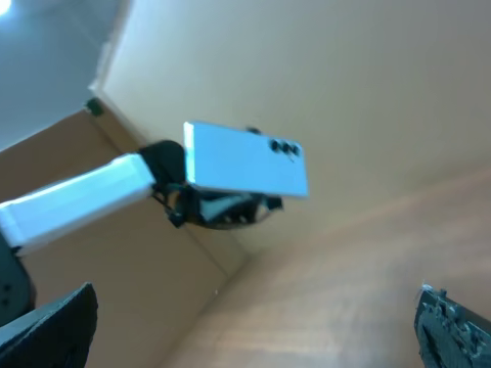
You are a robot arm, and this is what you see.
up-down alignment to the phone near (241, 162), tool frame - down by 5 cm
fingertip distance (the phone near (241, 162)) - 26 cm
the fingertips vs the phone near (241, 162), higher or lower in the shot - lower
